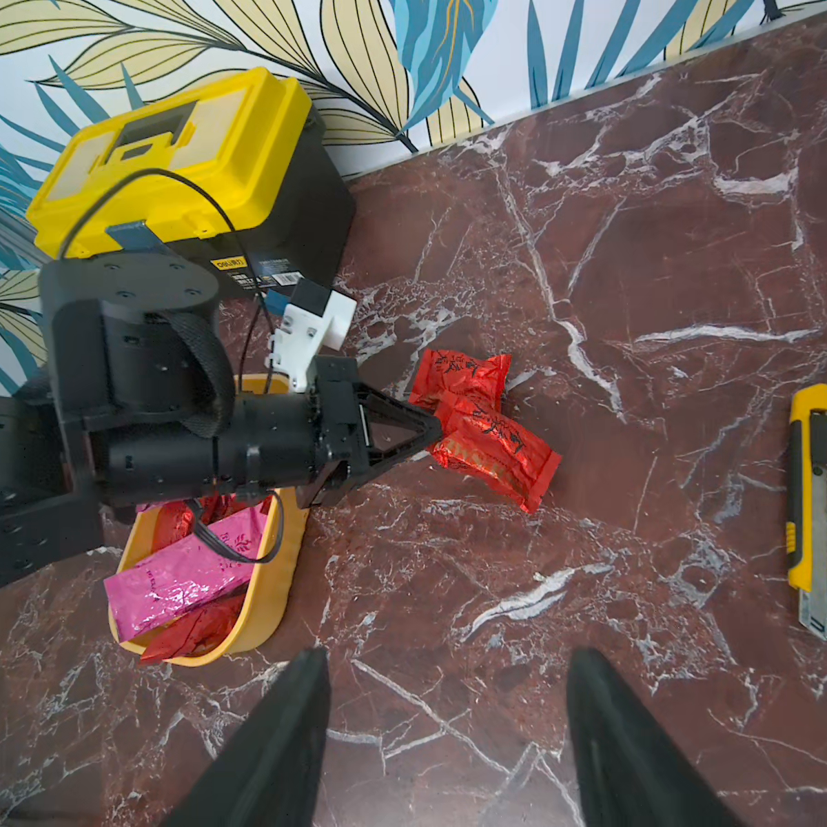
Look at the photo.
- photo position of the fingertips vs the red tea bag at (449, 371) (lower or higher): Lower
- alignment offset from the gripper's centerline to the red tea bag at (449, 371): Right: 2 millimetres; down: 77 millimetres
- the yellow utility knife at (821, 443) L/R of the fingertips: Right
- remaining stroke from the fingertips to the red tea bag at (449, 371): 336 millimetres
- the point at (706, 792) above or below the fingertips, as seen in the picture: Below
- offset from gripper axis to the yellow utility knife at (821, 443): Right: 254 millimetres; down: 74 millimetres
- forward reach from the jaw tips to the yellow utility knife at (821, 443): 211 millimetres
